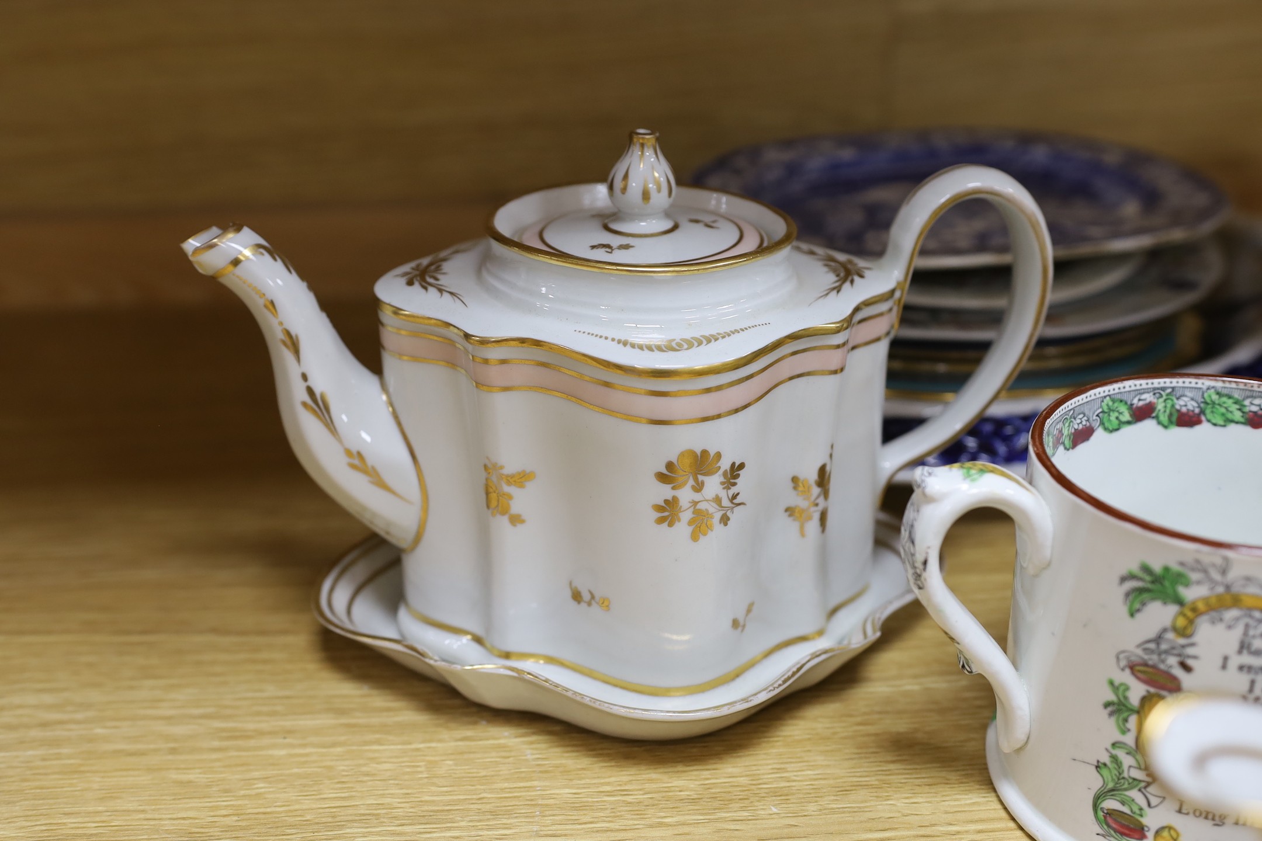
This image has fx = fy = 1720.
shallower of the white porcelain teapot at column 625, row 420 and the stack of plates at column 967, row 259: the white porcelain teapot
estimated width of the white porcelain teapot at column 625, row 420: 22.7 centimeters
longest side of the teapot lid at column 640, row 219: 9.6 centimeters
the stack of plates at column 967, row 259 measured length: 22.1 centimeters
